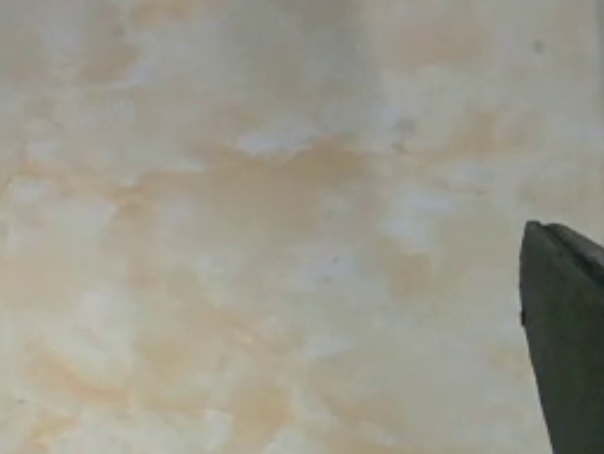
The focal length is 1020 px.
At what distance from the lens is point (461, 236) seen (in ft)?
0.69

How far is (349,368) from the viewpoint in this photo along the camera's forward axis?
23.0 cm

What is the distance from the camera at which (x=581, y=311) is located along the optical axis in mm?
124

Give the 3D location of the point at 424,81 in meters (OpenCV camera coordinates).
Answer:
(0.023, -0.028, 0.196)

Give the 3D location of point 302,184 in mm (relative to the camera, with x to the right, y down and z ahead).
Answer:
(0, -9, 211)

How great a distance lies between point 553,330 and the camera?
0.440 ft

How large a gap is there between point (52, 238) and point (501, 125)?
4.00 inches

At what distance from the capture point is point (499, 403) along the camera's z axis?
0.23m

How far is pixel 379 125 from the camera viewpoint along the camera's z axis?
7.95 inches

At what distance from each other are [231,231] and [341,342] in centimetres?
3.5

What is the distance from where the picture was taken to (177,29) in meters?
0.20

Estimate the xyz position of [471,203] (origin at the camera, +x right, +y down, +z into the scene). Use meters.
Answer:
(0.033, -0.005, 0.206)

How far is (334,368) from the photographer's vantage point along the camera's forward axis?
0.23m

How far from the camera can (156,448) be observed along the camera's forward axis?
0.825ft

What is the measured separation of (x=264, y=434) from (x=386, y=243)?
0.06 meters

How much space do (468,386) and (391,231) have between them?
0.04 metres
